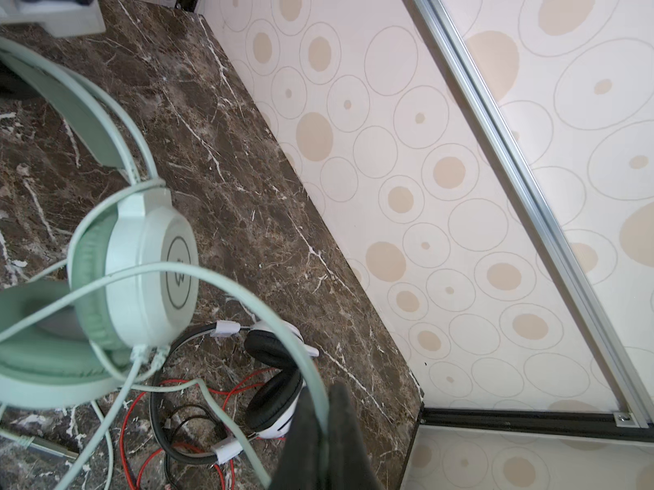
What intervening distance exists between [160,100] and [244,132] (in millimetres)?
174

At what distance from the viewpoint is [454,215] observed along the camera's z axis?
562 millimetres

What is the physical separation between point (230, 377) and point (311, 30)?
25.23 inches

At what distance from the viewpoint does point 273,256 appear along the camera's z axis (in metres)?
0.58

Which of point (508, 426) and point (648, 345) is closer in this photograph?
point (648, 345)

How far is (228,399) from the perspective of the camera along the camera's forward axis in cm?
43.0

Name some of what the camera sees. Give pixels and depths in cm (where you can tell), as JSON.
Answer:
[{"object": "earcup", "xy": [146, 305], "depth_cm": 16.1}, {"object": "pale green cable", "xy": [229, 288]}, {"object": "white-and-black headphones", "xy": [275, 390], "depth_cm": 42.3}]

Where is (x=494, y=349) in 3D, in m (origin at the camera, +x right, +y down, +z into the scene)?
(0.376, 0.219, 0.627)

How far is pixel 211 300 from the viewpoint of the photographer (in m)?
0.46

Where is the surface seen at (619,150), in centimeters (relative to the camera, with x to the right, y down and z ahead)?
(42.2, -12.8, 40.0)

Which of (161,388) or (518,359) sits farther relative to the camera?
(518,359)

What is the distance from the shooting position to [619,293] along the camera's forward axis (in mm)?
466

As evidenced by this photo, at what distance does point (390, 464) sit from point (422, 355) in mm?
247

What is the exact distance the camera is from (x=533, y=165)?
459 mm

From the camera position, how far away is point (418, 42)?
476 millimetres

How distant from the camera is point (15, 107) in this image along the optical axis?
365 mm

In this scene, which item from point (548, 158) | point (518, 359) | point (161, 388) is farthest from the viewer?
point (518, 359)

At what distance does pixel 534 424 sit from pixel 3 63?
912 mm
